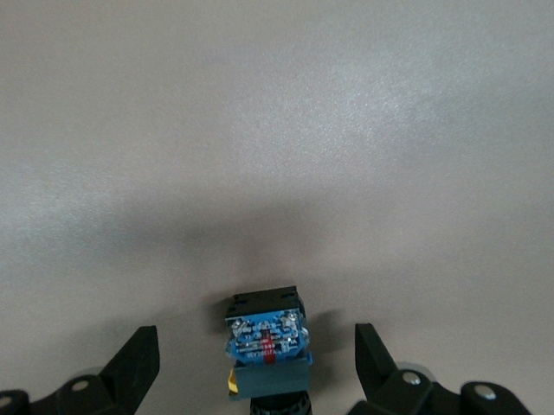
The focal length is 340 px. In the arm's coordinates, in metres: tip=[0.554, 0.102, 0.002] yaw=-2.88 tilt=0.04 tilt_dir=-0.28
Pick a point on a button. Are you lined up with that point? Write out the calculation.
Button: pixel (264, 342)
Spot straight below the gripper: (256, 330)
Error right in the picture ≈ 0.005 m
Error up in the picture ≈ 0.003 m
Picture right, in the arm's axes = (cos(yaw), sin(yaw)) = (cos(-2.88), sin(-2.88)) = (-0.966, -0.259)
Picture up, in the arm's axes = (-sin(yaw), cos(yaw)) = (0.259, -0.966)
Move = error right × picture right + error up × picture up = 0.005 × (-0.966, -0.259) + 0.003 × (0.259, -0.966) = (-0.004, -0.004) m
Target = tip + move = (0.554, 0.102) + (-0.004, -0.004) = (0.550, 0.098) m
Length of the move = √((-0.004)² + (-0.004)²) = 0.006 m
Lined up (within 0.02 m)? 0.006 < 0.02, so yes
